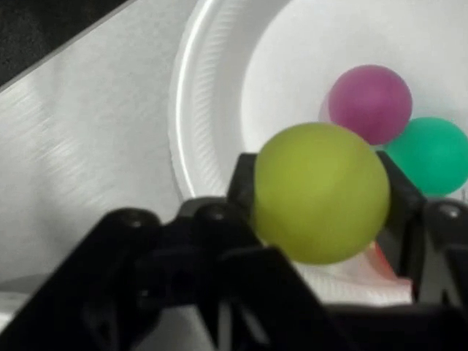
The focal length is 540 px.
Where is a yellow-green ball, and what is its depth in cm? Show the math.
Pixel: (321, 191)
Opposite edges: (321, 122), (321, 265)
Apparent size = 265 - 122 = 143 px
Actual size ≈ 4.0 cm
Distance from the camera = focal length × actual size / apparent size = 540 × 4.0 / 143 = 15.1 cm
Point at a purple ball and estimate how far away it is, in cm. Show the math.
Pixel: (371, 103)
Opposite edges: (335, 81), (407, 122)
Apparent size = √((407 - 335)² + (122 - 81)²) = 83 px
Actual size ≈ 3.9 cm
Distance from the camera = focal length × actual size / apparent size = 540 × 3.9 / 83 = 25.4 cm
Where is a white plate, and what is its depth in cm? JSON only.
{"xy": [395, 6], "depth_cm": 27.6}
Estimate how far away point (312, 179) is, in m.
0.144
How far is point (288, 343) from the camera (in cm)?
7.8
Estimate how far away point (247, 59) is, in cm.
27.9
